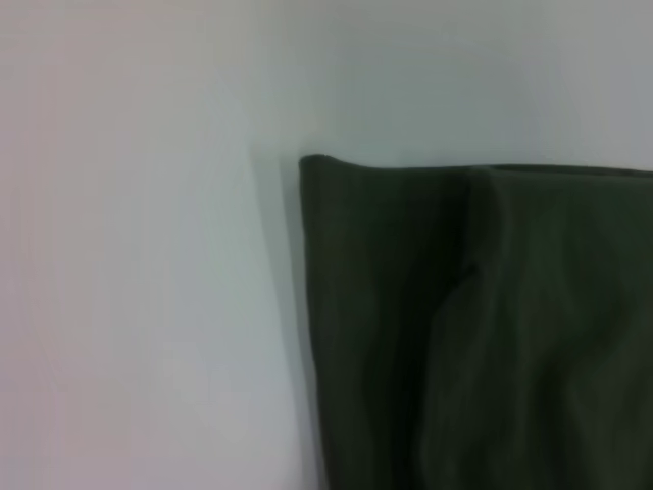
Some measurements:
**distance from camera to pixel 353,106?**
216 millimeters

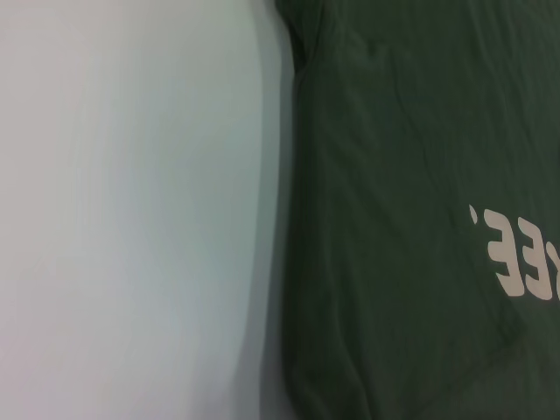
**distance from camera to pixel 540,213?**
387 millimeters

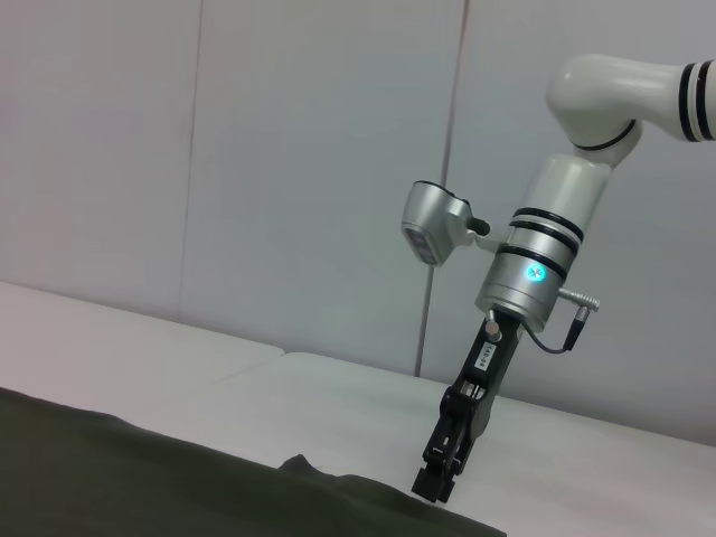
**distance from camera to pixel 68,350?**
808 millimeters

